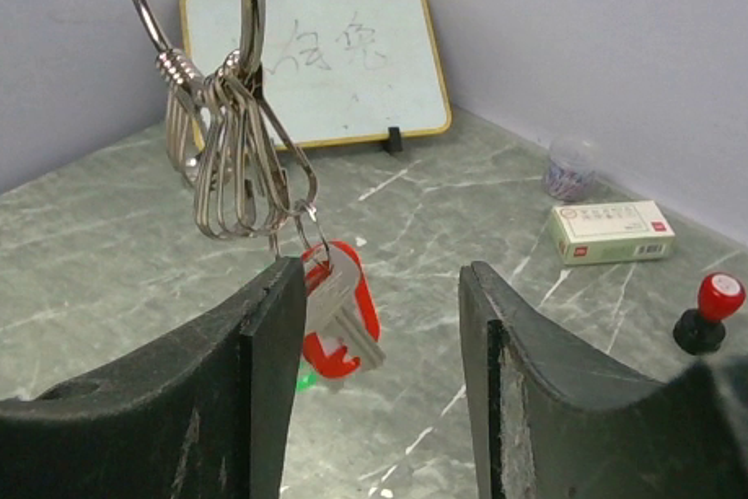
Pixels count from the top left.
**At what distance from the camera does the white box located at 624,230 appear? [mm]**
The white box located at 624,230 sits about 639 millimeters away.

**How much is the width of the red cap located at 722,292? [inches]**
It's about 1.7 inches across.

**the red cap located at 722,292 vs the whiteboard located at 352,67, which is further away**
The whiteboard is further away.

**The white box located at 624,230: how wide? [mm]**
I'd put it at 59 millimeters.

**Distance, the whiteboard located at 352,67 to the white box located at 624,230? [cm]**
Approximately 36.4 centimeters.

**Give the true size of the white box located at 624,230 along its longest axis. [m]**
I make the white box located at 624,230 about 0.119 meters.

